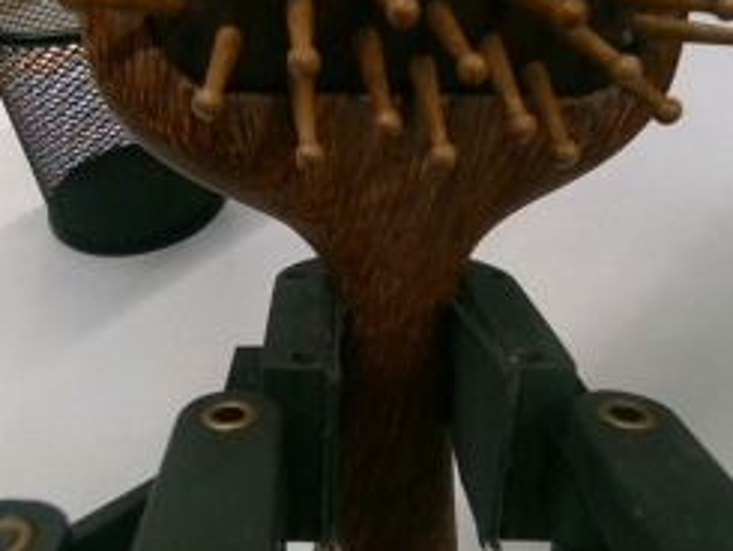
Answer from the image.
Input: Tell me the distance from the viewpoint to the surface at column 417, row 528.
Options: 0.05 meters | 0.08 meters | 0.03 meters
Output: 0.08 meters
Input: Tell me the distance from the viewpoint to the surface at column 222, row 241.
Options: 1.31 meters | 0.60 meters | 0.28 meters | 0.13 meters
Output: 0.28 meters
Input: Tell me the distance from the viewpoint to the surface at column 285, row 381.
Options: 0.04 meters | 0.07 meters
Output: 0.07 meters
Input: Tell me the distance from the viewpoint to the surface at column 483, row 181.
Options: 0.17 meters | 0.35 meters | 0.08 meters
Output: 0.08 meters
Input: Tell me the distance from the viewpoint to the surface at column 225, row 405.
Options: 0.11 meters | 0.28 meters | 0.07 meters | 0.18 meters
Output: 0.07 meters
